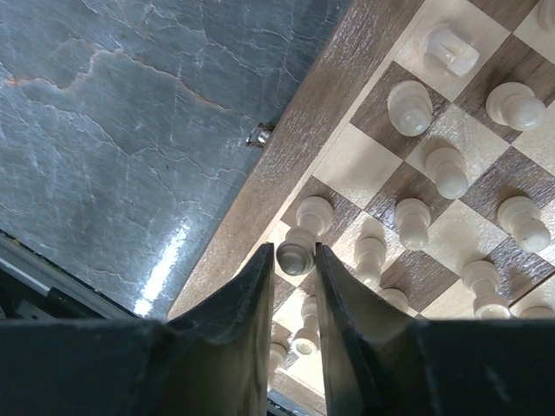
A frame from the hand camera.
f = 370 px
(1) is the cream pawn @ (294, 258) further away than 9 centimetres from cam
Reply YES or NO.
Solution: YES
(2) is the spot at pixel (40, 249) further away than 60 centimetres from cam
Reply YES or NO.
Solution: NO
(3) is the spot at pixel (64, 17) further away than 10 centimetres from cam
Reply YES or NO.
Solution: YES
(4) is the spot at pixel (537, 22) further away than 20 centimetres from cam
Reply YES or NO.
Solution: NO
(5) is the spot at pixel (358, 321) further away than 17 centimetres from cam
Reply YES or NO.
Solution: NO
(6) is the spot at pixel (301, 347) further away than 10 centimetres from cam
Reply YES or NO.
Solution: YES
